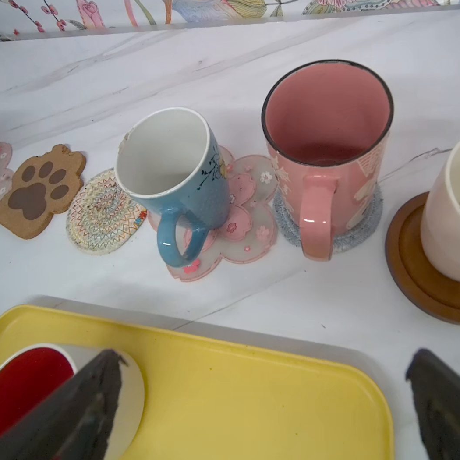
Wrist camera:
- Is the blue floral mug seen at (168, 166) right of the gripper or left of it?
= left
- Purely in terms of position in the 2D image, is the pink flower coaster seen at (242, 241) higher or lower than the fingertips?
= higher
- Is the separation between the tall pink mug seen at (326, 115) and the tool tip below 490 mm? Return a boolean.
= true
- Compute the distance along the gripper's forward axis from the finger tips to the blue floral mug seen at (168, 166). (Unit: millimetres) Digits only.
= 211
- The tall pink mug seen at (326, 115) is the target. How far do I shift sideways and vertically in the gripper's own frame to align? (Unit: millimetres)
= right 60 and up 33
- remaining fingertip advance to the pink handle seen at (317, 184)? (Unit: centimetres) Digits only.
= 10.4
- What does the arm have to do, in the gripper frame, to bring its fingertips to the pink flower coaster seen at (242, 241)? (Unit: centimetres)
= left 1.6, down 8.3 and forward 18.7
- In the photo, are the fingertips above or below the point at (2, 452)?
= above
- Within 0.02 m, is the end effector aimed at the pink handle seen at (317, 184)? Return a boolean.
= false
